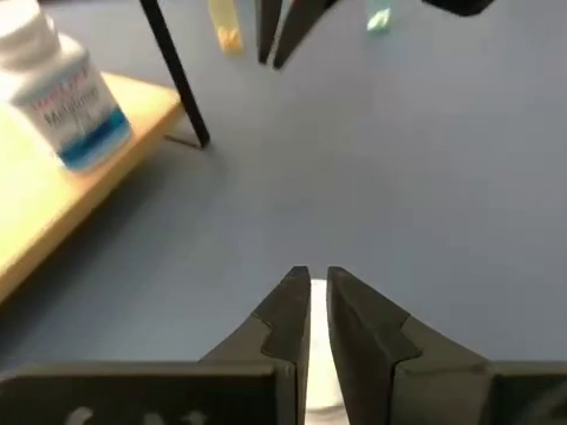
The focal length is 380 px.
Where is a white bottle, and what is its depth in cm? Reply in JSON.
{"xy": [39, 74], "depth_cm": 18.8}
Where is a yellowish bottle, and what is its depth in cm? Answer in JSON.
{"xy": [226, 28], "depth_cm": 35.9}
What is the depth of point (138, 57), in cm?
39.9
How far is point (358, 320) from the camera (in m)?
0.073
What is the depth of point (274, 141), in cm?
29.4
